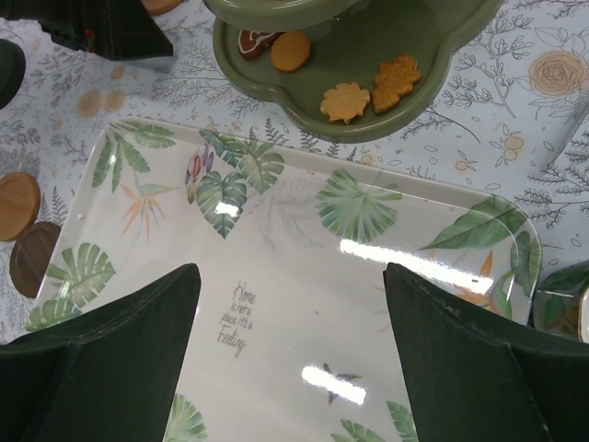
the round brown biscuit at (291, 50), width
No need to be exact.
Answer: 4 centimetres
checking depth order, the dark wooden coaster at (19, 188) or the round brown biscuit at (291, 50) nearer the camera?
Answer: the round brown biscuit
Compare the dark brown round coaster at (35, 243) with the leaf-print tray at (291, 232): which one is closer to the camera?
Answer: the leaf-print tray
